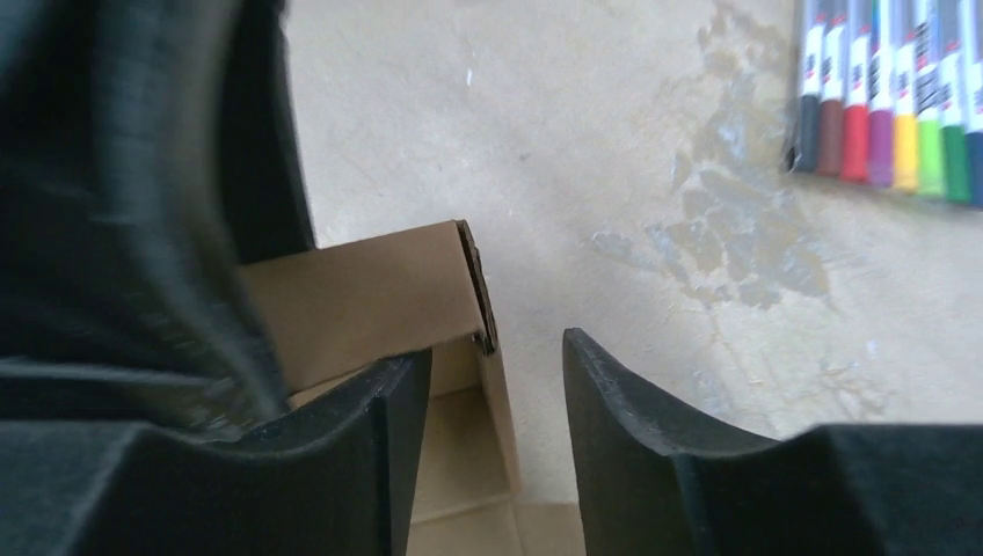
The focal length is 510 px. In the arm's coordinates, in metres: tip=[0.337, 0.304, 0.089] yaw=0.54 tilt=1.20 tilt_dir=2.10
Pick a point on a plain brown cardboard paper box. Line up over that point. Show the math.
Plain brown cardboard paper box: pixel (377, 298)
Where the gripper would land: (495, 337)
Error right in the image ≈ -0.033 m
Error up in the image ≈ 0.007 m
Image right, in the arm's axes = (cos(yaw), sin(yaw)) = (cos(0.54), sin(0.54)) = (0.858, 0.514)
Image up, in the arm's axes = (-sin(yaw), cos(yaw)) = (-0.514, 0.858)
Move = error right × image right + error up × image up = -0.033 × (0.858, 0.514) + 0.007 × (-0.514, 0.858) = (-0.032, -0.011) m
New position = tip + move = (0.337, 0.304) + (-0.032, -0.011) = (0.305, 0.293) m
Distance to move = √((-0.032)² + (-0.011)²) = 0.034 m
Lined up before the move (within 0.02 m)? 0.034 ≥ 0.02, so no
